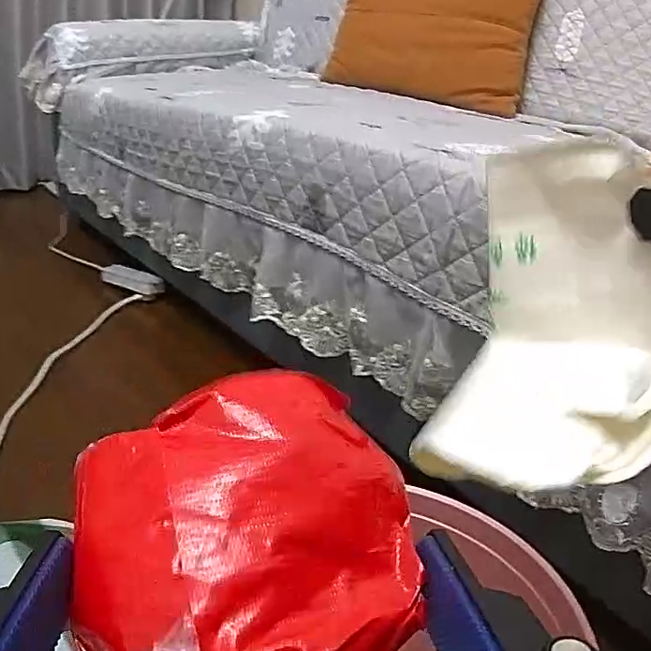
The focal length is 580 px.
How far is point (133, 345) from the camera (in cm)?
101.8
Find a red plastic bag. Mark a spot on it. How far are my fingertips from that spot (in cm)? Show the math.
Where the fingertips would meet: at (246, 539), depth ≈ 13.1 cm
Red plastic bag: at (244, 545), depth ≈ 10.0 cm
Ahead = object depth - fingertip depth = 10.0 - 13.1 = -3.1 cm
Right of the fingertips ≈ 0.0 cm
Down from the fingertips ≈ -0.7 cm
Total distance = sqrt(ahead^2 + right^2 + down^2) = sqrt((-3.1)^2 + 0.0^2 + (-0.7)^2) = 3.2 cm
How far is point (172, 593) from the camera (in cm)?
9.6
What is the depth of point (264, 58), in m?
1.569
